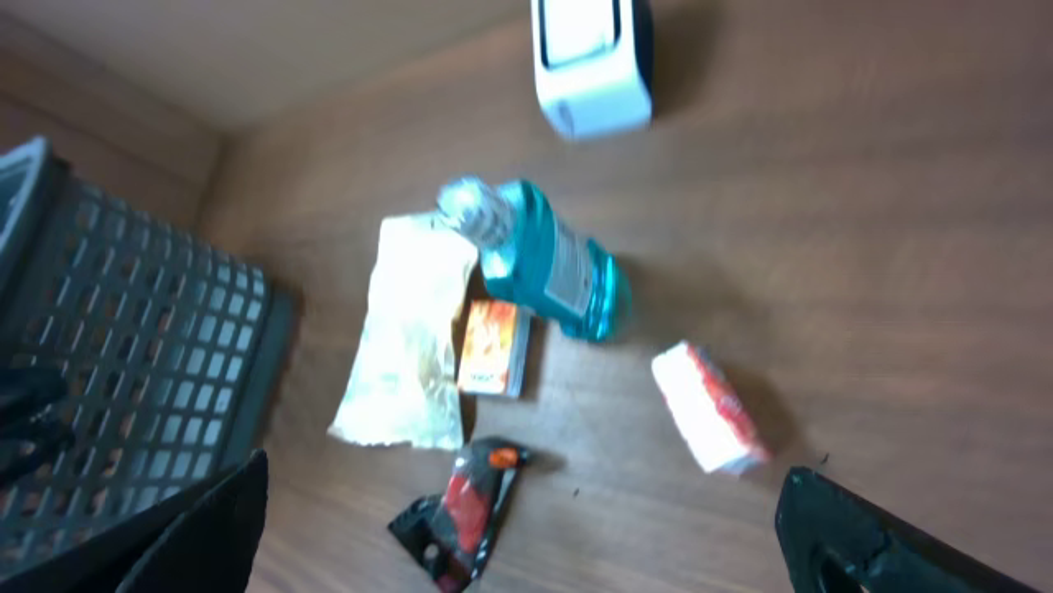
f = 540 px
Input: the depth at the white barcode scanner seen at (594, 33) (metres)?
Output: 0.415 m
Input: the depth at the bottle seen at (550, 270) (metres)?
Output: 0.328 m
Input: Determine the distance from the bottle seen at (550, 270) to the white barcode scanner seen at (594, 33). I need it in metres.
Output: 0.212 m
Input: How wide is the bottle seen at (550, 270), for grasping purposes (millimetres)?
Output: 62 mm
